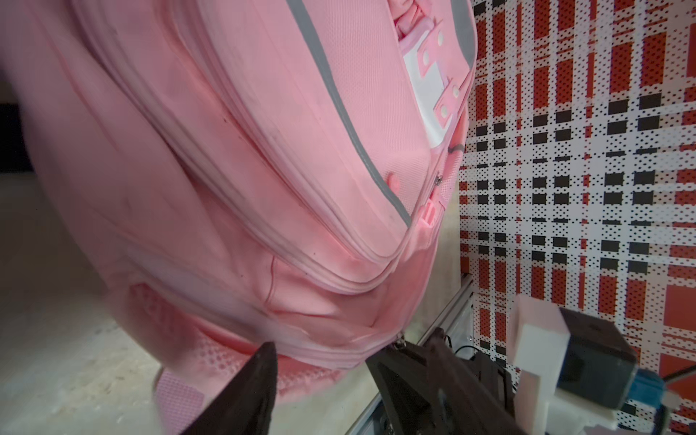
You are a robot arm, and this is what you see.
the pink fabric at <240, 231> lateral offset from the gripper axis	0.054 m to the left
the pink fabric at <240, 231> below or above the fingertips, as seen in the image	above
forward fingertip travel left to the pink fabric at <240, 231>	0.042 m
